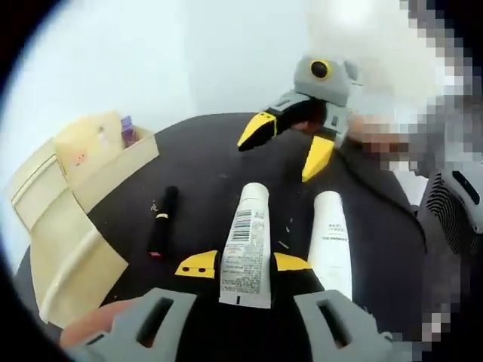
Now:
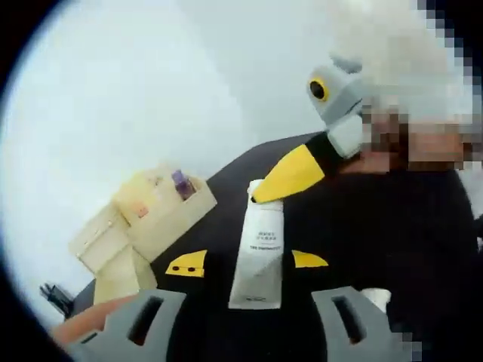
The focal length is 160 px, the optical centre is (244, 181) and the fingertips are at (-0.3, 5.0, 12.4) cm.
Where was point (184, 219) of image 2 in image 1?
[126, 166]
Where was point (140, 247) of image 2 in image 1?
[79, 193]
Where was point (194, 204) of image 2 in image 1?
[137, 152]
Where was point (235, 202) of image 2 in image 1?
[179, 155]
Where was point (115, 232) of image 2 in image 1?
[55, 173]
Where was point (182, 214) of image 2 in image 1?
[125, 159]
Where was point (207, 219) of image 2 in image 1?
[150, 168]
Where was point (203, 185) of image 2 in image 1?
[147, 135]
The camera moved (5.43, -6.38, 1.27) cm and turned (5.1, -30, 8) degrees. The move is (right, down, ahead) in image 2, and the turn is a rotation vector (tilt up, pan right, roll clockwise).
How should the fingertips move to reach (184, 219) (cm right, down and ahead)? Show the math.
Same point in image 1: (126, 166)
Lens distortion: too large to triangulate
Depth ≈ 31.9 cm
Right of the camera ≈ -12.8 cm
Down from the camera ≈ 8.3 cm
From the fingertips = (right, down, depth) - fingertips = (-12.8, 8.3, 31.9) - (-0.3, 5.0, 12.4) = (-12.5, 3.3, 19.5) cm
Between the fingers? no
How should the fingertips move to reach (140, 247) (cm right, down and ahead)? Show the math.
Same point in image 1: (79, 193)
Lens distortion: too large to triangulate
Depth ≈ 25.3 cm
Right of the camera ≈ -20.9 cm
Down from the camera ≈ 13.4 cm
From the fingertips = (right, down, depth) - fingertips = (-20.9, 13.4, 25.3) - (-0.3, 5.0, 12.4) = (-20.6, 8.4, 12.9) cm
Between the fingers? no
